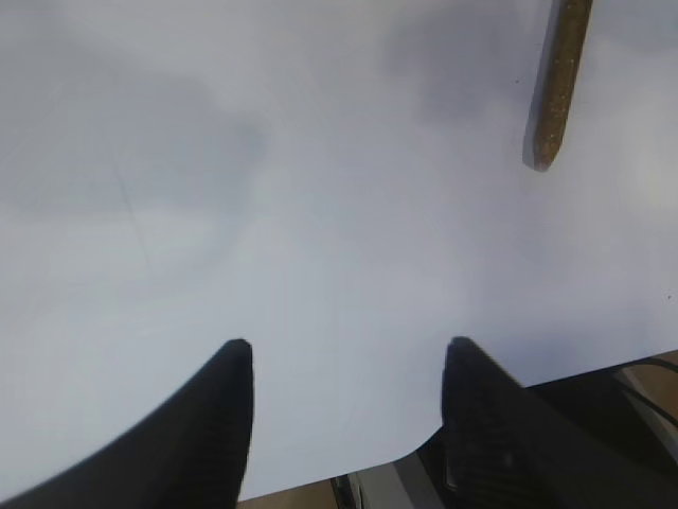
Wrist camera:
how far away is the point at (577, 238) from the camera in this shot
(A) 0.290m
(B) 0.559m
A

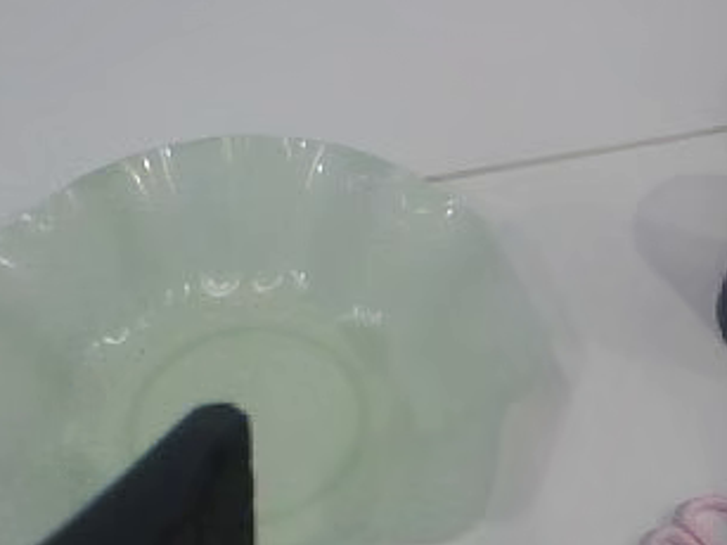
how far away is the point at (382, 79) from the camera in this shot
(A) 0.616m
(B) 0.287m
A

